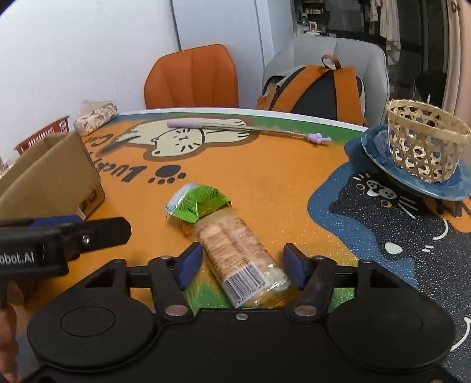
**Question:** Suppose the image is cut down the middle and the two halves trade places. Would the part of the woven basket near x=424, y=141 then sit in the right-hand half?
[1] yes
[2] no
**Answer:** [2]

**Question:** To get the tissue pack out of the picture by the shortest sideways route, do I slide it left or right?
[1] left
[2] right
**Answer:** [1]

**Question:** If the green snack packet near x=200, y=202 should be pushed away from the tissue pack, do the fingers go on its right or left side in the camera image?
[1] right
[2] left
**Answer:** [2]

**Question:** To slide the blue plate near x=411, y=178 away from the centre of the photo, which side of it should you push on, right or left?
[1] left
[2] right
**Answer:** [1]

